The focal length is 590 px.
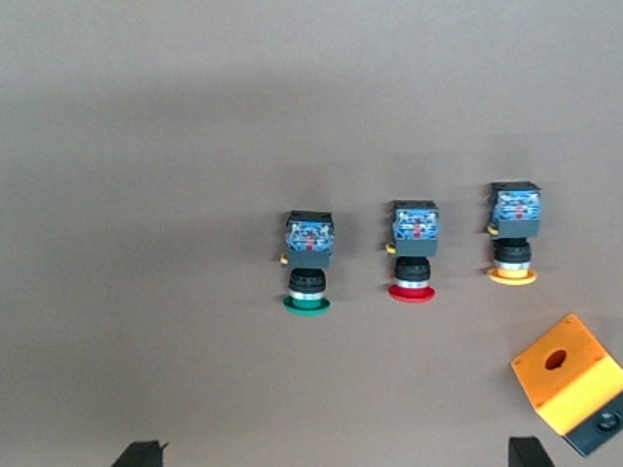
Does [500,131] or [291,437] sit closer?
[500,131]

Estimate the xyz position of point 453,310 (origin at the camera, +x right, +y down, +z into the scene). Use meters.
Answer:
(0.122, 0.066, 0.494)

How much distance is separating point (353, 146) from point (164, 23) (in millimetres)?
162

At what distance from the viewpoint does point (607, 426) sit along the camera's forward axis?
1.444 feet

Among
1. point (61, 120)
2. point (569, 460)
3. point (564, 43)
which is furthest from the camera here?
point (569, 460)

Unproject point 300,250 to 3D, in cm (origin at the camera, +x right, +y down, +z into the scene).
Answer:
(-0.7, 1.3, 45.2)

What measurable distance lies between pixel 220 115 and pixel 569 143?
0.889ft

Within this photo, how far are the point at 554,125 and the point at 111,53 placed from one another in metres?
0.335

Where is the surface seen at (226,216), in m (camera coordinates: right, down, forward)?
(-0.066, -0.014, 0.477)

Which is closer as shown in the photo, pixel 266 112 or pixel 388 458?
pixel 266 112

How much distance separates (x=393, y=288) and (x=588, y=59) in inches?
9.15

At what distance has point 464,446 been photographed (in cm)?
53.7

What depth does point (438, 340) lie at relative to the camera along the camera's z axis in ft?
1.652

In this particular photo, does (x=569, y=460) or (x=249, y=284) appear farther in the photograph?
(x=569, y=460)

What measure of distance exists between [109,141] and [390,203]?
220 millimetres

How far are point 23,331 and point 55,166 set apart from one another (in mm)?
148

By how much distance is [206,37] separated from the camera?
0.433 m

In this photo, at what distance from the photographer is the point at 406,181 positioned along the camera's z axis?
1.509 feet

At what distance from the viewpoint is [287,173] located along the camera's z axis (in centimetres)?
46.3

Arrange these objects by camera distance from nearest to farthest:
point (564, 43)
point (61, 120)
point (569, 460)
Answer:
point (564, 43), point (61, 120), point (569, 460)

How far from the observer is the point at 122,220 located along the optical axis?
18.96 inches

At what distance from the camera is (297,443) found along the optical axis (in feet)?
1.780

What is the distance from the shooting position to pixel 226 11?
0.427 meters
